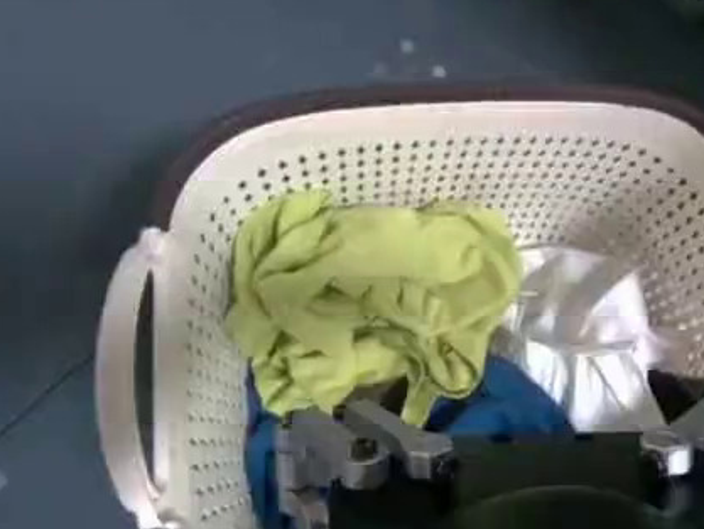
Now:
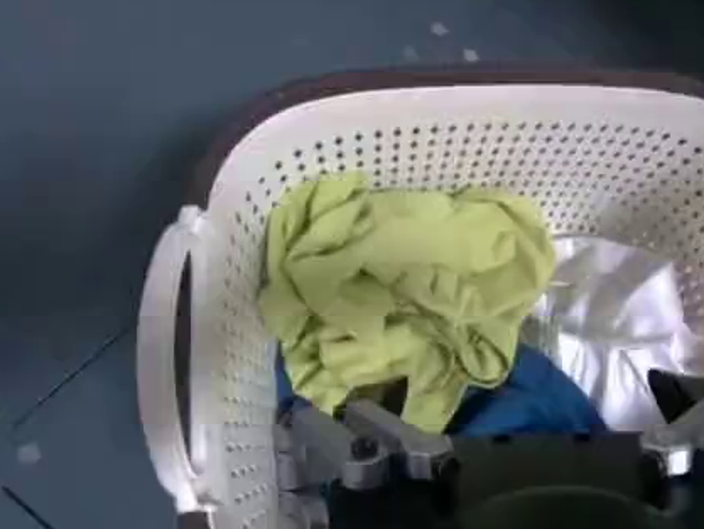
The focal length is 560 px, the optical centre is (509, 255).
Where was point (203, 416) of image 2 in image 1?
[167, 435]
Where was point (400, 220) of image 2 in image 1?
[367, 235]
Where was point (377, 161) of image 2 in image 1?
[342, 178]
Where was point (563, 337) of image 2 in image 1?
[531, 345]
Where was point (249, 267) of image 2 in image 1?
[215, 286]
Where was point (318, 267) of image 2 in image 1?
[285, 284]
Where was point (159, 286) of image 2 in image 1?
[119, 309]
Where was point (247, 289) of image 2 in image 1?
[214, 308]
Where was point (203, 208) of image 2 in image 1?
[165, 230]
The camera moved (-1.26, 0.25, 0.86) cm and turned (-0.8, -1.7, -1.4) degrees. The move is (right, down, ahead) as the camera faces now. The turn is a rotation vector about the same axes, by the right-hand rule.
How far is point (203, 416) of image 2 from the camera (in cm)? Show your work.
Match in image 1: (167, 435)
Lens distortion: small
Corrected for the turn = (167, 435) rotated by (0.8, 1.7, 1.4) degrees = (187, 415)
Shift in x = 187 - 203 = -16 px
Pixels from centre = 187 - 509 = -322 px
Depth = (focal length * move right - pixels from centre * move ahead) / shift = (560 * (-1.26) - (-322) * 0.86) / (-16) = (-705.6 - (-276.92)) / (-16) = -428.68 / (-16) = 26.8 cm
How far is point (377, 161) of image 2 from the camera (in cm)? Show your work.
Match in image 1: (342, 178)
Lens distortion: small
Corrected for the turn = (342, 178) rotated by (0.8, 1.7, 1.4) degrees = (362, 167)
Shift in x = 362 - 377 = -15 px
Pixels from centre = 362 - 509 = -147 px
Depth = (focal length * move right - pixels from centre * move ahead) / shift = (560 * (-1.26) - (-147) * 0.86) / (-15) = (-705.6 - (-126.42)) / (-15) = -579.18 / (-15) = 38.6 cm
